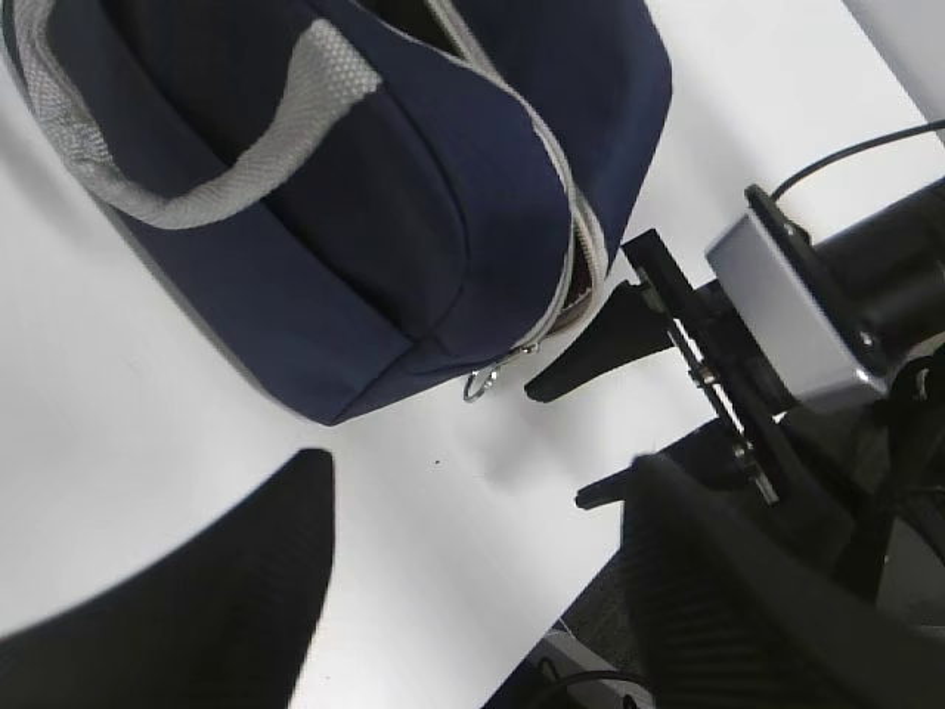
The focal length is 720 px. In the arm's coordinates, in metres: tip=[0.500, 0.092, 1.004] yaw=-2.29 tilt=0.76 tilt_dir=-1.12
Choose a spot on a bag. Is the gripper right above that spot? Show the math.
Bag: pixel (467, 132)
Going straight down, the gripper lands at: (301, 552)
Offset right in the picture ~ 0.002 m
Offset up in the picture ~ 0.086 m
Picture right, in the arm's axes = (cos(yaw), sin(yaw)) = (cos(-2.29), sin(-2.29)) = (-0.659, -0.752)
Picture up, in the arm's axes = (-sin(yaw), cos(yaw)) = (0.752, -0.659)
Move = offset right * picture right + offset up * picture up = 0.002 * (-0.659, -0.752) + 0.086 * (0.752, -0.659) = (0.063, -0.058) m
Goal = tip + move = (0.500, 0.092) + (0.063, -0.058) = (0.563, 0.034) m
Distance to move = sqrt(0.063**2 + (-0.058)**2) = 0.086 m
Lined up (within 0.02 m)? 0.086 >= 0.02, so no
